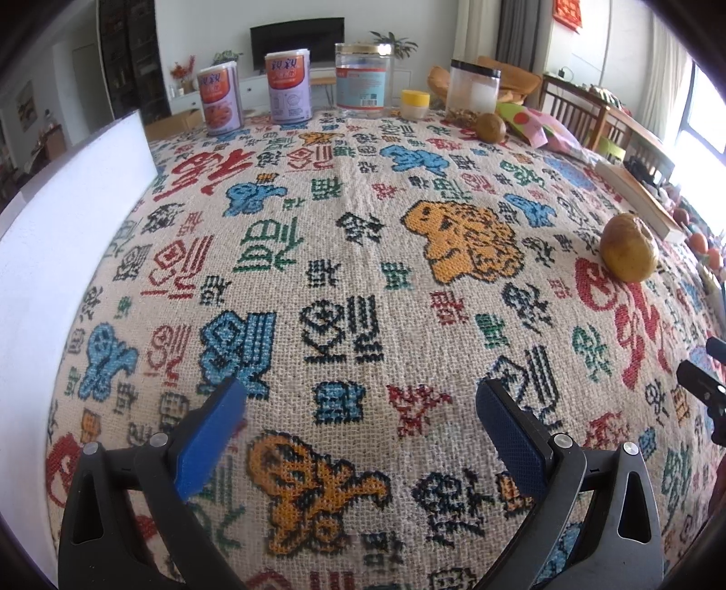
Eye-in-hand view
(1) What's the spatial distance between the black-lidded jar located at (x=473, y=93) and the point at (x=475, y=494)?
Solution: 49.1 cm
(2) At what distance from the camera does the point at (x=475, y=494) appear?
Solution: 9.1 cm
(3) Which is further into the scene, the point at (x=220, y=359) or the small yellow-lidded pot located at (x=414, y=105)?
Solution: the small yellow-lidded pot located at (x=414, y=105)
